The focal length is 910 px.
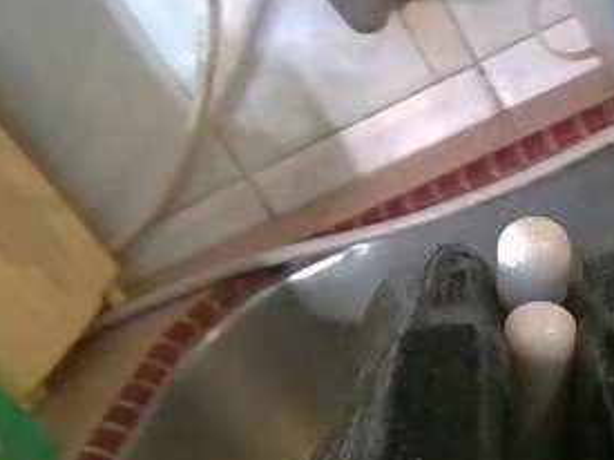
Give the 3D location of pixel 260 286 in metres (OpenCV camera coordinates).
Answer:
(-0.029, 0.037, 0.604)

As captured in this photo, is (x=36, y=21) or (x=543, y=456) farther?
(x=36, y=21)

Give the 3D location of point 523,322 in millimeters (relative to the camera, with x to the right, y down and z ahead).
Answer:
(20, 8, 80)

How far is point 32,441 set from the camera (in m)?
0.52

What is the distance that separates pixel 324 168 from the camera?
650 mm

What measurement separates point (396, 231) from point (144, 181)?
232 millimetres

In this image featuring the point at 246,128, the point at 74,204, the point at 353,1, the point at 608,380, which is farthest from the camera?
the point at 74,204

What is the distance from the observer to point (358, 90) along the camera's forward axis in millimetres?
614

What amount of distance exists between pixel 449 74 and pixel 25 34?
29.7 centimetres

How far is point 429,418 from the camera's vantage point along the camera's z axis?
0.214 feet

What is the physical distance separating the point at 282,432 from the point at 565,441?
0.54 m

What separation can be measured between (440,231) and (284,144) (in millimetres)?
159

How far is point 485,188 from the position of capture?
515mm

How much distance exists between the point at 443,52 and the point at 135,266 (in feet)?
0.98

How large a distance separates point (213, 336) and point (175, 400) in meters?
0.05

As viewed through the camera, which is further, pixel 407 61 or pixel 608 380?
pixel 407 61

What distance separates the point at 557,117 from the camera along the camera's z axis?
1.748ft

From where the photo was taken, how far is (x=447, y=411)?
0.07 meters

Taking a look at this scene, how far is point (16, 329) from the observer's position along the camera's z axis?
1.923 feet

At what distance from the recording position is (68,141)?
27.37 inches

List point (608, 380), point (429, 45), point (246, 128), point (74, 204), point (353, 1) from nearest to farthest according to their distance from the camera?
point (608, 380) < point (353, 1) < point (429, 45) < point (246, 128) < point (74, 204)

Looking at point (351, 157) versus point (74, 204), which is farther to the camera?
point (74, 204)

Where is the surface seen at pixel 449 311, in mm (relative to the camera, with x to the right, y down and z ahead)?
(13, 7, 78)
